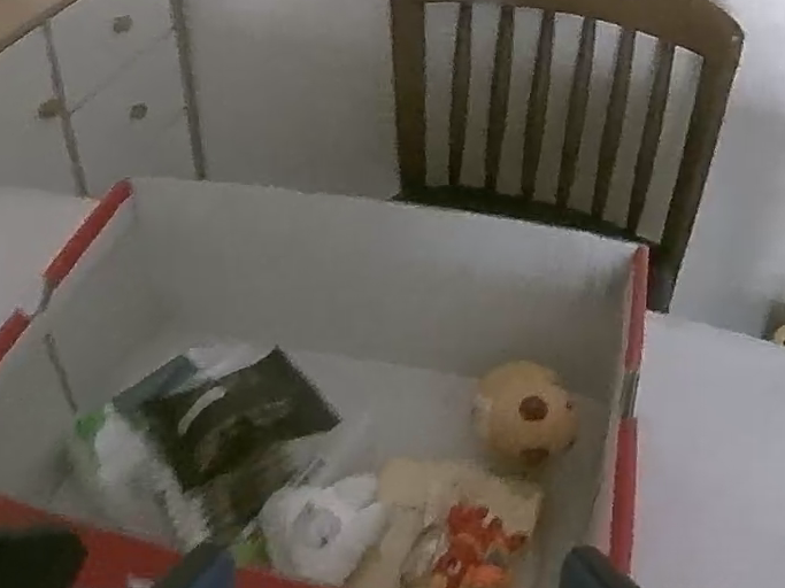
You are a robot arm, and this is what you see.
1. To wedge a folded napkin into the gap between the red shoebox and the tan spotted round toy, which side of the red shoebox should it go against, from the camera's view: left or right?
right
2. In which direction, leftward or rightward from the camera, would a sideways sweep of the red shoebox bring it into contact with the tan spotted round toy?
rightward
